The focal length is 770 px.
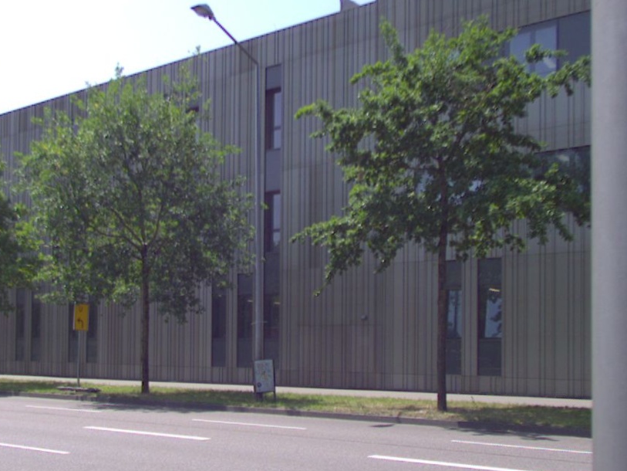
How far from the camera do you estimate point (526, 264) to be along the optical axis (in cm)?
2458

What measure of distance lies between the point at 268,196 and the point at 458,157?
13320mm

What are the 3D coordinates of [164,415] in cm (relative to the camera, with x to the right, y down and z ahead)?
(-366, 429, 1844)

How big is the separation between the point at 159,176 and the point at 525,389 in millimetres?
13172

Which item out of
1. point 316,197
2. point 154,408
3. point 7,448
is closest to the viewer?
point 7,448

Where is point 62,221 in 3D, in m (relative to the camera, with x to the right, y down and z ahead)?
(-7.18, -0.42, 21.55)

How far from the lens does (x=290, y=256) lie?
29292mm

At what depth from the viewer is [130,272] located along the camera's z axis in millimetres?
23858

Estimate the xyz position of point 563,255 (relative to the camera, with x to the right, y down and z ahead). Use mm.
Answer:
(7372, 626, 24038)

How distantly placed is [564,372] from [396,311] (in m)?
5.75

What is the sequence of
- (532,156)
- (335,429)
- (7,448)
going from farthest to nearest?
(532,156) → (335,429) → (7,448)

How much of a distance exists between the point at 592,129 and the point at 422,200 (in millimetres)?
17633

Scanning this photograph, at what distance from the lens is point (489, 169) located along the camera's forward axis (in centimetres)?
1763

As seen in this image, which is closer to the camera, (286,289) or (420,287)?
(420,287)

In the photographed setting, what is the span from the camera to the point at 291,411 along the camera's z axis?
18.7 metres

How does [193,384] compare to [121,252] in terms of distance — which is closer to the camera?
[121,252]

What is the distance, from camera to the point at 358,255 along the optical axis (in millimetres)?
21112

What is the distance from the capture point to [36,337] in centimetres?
3729

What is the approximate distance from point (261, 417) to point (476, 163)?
744 centimetres

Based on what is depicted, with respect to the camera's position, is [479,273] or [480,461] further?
[479,273]

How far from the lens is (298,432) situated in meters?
14.3

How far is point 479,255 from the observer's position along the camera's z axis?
83.2 ft

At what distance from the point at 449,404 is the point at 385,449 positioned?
9.98 m
